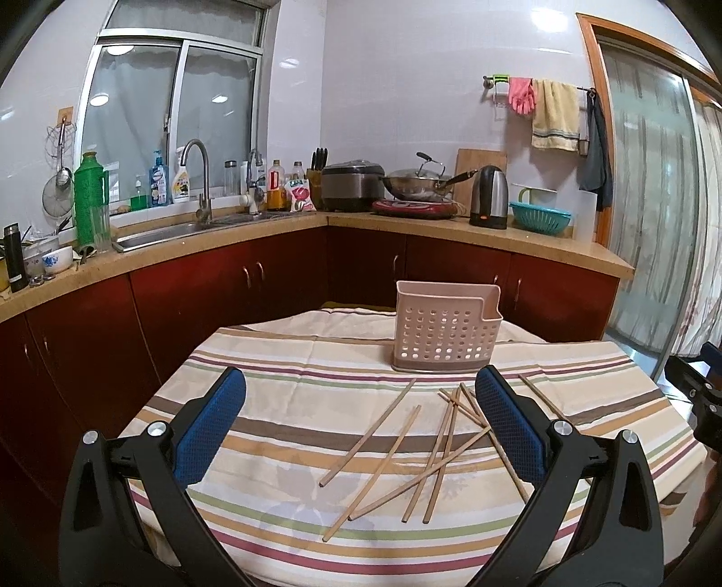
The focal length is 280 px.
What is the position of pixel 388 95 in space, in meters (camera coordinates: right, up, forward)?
(0.155, 1.149, 1.337)

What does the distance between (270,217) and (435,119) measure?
99.9cm

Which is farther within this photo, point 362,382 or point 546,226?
point 546,226

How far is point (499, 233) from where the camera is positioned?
2.726 feet

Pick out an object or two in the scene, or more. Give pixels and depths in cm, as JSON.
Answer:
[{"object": "pink perforated utensil basket", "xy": [445, 334], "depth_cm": 43.7}, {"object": "striped tablecloth", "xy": [271, 406], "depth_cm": 37.7}, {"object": "counter", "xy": [451, 225], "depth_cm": 89.3}]

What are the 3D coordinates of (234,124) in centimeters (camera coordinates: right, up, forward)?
(-76.5, 100.4, 132.8)

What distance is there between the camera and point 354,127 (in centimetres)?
152.4

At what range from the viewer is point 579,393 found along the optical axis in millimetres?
368

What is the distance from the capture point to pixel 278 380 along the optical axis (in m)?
0.438

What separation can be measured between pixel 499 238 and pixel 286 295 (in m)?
0.760

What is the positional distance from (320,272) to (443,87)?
3.875ft

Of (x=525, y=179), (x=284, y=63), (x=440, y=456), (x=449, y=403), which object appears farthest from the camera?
(x=284, y=63)

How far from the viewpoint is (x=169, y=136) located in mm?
971

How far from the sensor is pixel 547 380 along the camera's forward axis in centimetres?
41.2

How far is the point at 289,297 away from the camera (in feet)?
3.366

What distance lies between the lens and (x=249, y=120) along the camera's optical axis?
138.6 centimetres

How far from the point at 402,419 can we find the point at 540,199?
1.048 meters

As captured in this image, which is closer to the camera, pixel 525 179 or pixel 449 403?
pixel 449 403
